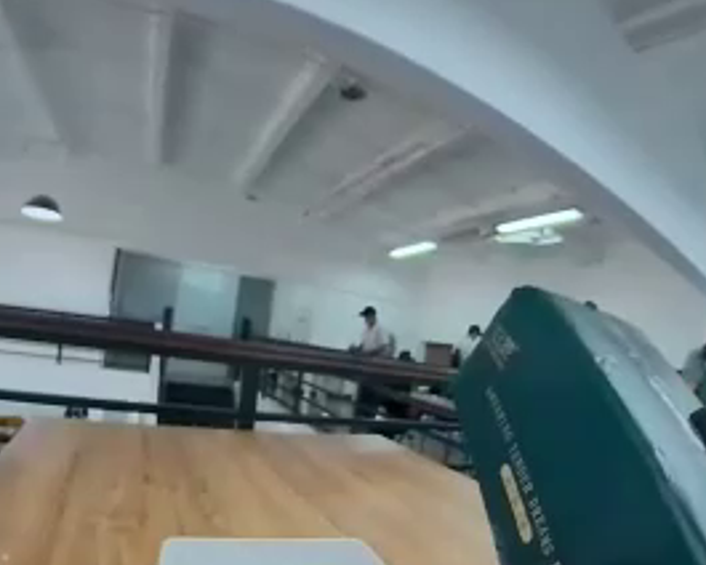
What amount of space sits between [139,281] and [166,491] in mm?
6668

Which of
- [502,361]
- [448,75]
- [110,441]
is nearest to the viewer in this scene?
[502,361]

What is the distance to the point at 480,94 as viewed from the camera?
1713 mm

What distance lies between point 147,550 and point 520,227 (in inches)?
204.55

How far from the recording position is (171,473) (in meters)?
0.627

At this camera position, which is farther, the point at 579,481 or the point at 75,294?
the point at 75,294

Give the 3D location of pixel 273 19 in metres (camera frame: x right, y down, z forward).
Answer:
(-0.277, -0.970, 1.398)

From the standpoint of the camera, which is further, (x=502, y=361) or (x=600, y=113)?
(x=600, y=113)

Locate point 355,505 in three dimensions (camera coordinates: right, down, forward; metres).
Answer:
(0.007, 0.391, 0.642)

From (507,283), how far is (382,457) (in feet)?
17.988

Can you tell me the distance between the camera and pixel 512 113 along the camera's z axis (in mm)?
1798

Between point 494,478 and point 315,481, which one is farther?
point 315,481

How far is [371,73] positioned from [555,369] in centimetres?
174.6

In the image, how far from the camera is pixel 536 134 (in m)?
1.863

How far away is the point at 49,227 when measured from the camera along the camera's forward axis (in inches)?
218.91

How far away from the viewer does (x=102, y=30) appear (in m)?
3.233

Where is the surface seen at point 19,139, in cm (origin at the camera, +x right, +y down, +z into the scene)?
(-453.2, -220.8, 469.0)

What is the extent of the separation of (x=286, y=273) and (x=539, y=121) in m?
5.396

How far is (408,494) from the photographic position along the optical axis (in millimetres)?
734

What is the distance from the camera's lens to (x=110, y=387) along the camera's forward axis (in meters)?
5.271

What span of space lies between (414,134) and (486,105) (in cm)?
303.1

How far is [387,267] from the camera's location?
6783mm

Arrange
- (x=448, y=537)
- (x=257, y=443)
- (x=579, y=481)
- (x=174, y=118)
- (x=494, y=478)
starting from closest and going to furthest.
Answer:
(x=579, y=481), (x=494, y=478), (x=448, y=537), (x=257, y=443), (x=174, y=118)
